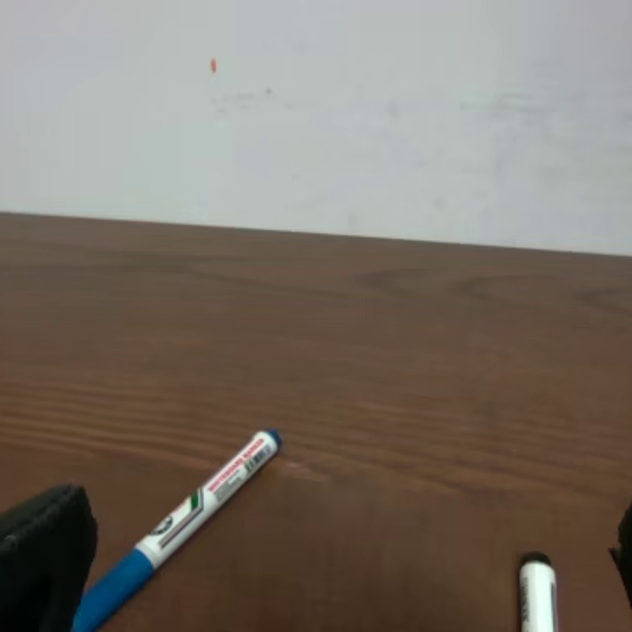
how far forward along the gripper's axis is the blue marker at [158, 545] relative to the finger tips
Options: 123 millimeters | 75 millimeters
Answer:
123 millimeters
Should the hand be moved left or right to match up with the blue marker at [158, 545]?
Options: right | left
Answer:
left
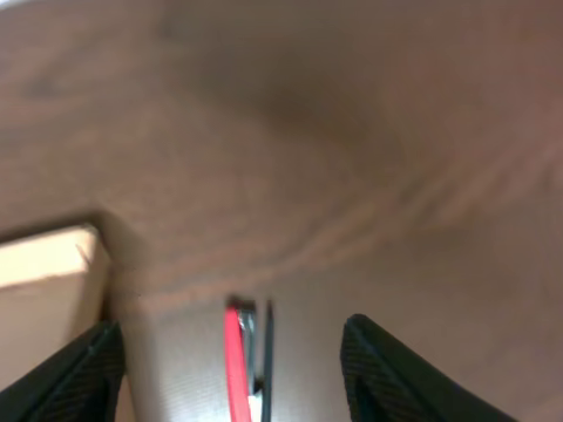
how far forward along the gripper's axis is the red plastic box cutter at [249, 387] relative to the finger tips
Options: 251 millimeters | 157 millimeters | 401 millimeters | 640 millimeters
Answer:
157 millimeters
Should the hand be moved left or right to match up with the red plastic box cutter at [249, 387]?
Options: left | right
Answer:
right
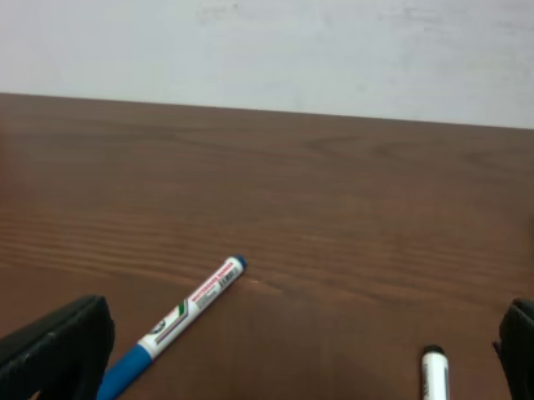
how far forward along the gripper's axis is the blue marker at [153, 343] relative to the finger tips
Options: 120 millimeters | 55 millimeters | 11 millimeters | 25 millimeters
Answer:
120 millimeters
Should the hand be moved left or right to match up with the blue marker at [153, 343]?
Options: left | right
Answer:
left
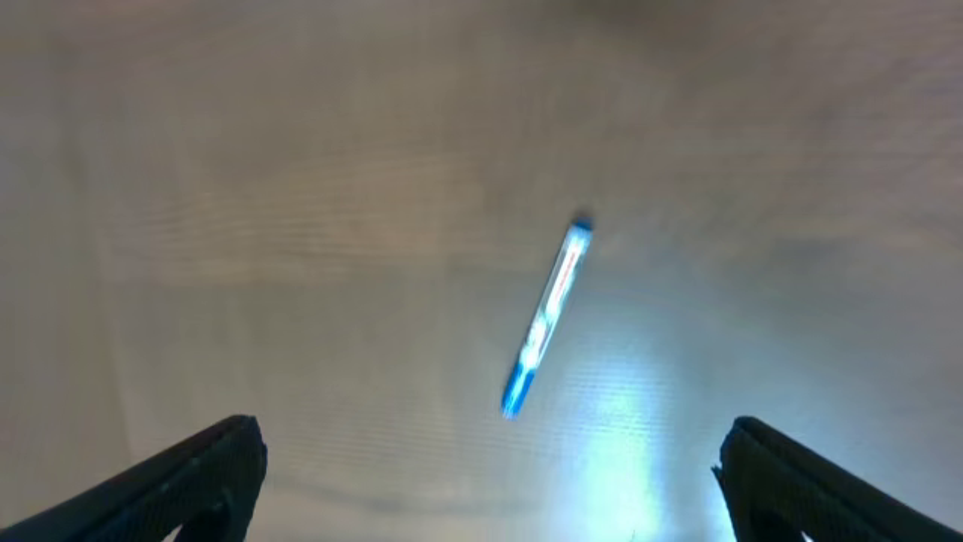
how far forward along the gripper's axis is the blue marker at [574, 250] relative to the finger tips
Options: 222 millimeters | 385 millimeters | 128 millimeters | 74 millimeters
Answer:
222 millimeters
Should the hand be moved left or right to match up with the blue marker at [574, 250]?
Options: left | right
Answer:
right
